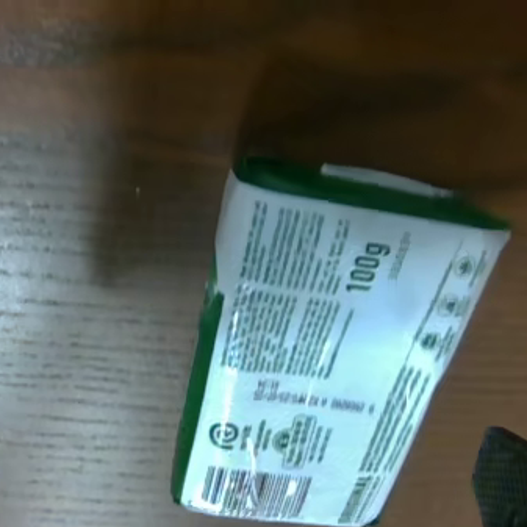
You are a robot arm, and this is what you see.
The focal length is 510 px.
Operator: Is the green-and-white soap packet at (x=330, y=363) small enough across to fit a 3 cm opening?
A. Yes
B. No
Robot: B
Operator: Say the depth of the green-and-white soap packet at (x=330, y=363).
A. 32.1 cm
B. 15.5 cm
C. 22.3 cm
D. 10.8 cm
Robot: D
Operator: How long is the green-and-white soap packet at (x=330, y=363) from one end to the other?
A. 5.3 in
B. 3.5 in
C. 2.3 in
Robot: B
